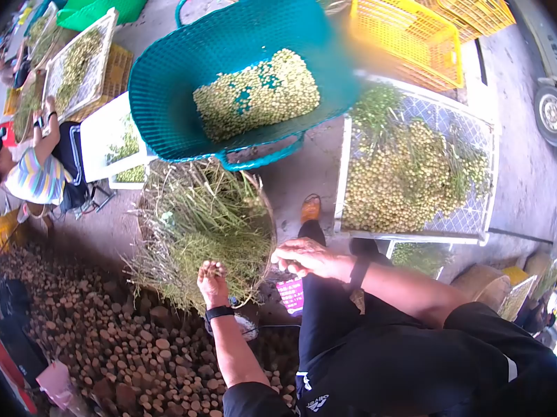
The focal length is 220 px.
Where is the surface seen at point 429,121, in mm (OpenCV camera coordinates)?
(577, -326, 614)

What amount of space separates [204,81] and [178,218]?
0.69 meters

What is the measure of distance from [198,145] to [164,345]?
107.8 centimetres

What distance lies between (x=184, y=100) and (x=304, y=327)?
3.349 ft

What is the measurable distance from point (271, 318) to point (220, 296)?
2.581 feet

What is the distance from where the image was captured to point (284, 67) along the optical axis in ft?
2.84

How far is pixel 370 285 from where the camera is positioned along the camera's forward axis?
330 millimetres

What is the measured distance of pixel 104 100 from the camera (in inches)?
30.84

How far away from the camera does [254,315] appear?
0.97m

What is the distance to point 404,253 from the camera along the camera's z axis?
3.152 feet

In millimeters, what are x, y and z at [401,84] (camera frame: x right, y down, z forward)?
(449, -447, 588)

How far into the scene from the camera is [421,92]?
59.2cm

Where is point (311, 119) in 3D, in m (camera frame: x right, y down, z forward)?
(0.144, -0.384, 0.865)

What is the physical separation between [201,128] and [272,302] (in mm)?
1039

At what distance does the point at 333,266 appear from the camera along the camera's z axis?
14.22 inches

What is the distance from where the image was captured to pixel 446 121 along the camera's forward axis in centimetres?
60.7

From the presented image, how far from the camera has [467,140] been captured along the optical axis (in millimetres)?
596
